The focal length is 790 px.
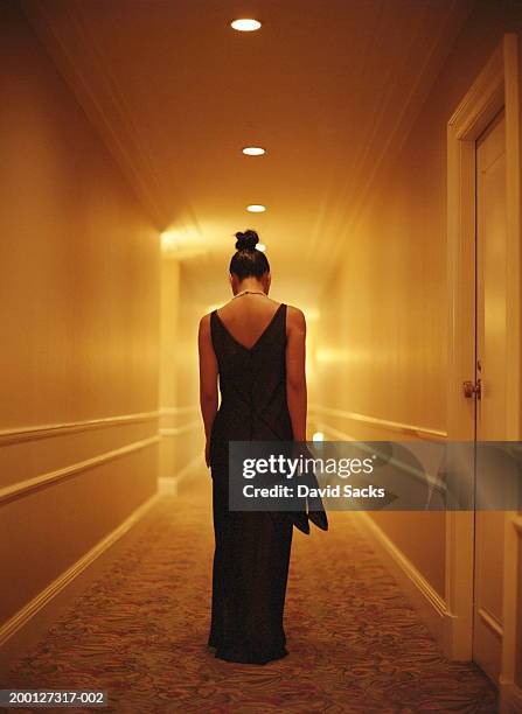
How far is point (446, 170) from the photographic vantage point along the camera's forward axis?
11.4 feet

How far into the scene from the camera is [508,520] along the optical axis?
2410 millimetres

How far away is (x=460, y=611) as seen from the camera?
10.3 feet

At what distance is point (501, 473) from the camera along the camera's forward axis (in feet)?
8.89

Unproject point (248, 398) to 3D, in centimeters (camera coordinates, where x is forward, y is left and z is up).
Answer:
(305, 5, -16)

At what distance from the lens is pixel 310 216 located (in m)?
6.76

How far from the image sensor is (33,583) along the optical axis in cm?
338

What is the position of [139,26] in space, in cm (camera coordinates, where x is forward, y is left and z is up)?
(337, 52, 142)

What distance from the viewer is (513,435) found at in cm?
236

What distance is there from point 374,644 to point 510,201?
6.28 feet

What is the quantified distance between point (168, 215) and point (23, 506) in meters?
3.85

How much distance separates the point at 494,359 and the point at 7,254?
1.87 meters

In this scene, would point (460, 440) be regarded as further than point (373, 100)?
No

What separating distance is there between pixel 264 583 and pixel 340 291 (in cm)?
574

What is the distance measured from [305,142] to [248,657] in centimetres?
312

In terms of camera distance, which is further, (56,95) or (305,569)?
(305,569)

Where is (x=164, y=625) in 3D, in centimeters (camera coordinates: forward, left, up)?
(352, 43, -120)

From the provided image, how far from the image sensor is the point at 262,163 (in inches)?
209

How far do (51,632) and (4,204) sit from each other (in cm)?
184

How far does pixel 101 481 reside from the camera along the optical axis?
475 centimetres

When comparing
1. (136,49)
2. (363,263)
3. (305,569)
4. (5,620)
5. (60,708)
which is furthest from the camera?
(363,263)

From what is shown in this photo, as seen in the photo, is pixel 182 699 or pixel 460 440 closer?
pixel 182 699

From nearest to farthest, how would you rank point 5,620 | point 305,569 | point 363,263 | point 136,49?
point 5,620 → point 136,49 → point 305,569 → point 363,263
